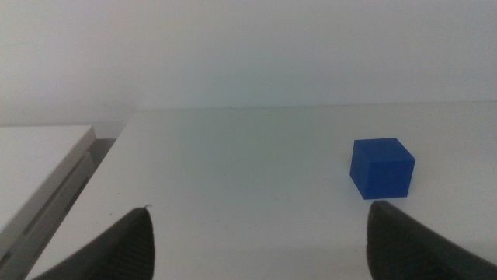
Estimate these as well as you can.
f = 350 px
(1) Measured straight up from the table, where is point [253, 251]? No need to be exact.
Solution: 0.00 m
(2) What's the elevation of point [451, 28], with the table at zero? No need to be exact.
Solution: 0.13 m
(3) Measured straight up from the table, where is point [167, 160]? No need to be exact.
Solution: 0.00 m
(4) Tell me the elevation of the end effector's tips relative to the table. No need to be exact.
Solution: 0.17 m
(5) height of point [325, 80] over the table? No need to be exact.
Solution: 0.05 m
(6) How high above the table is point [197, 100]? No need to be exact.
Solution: 0.02 m
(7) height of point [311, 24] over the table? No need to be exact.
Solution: 0.14 m
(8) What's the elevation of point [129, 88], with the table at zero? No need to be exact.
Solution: 0.04 m
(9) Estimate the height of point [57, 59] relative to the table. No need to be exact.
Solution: 0.10 m
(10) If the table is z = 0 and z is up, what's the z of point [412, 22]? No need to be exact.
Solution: 0.14 m
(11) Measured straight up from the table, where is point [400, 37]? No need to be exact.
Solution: 0.12 m
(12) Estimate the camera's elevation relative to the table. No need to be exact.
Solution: 0.26 m
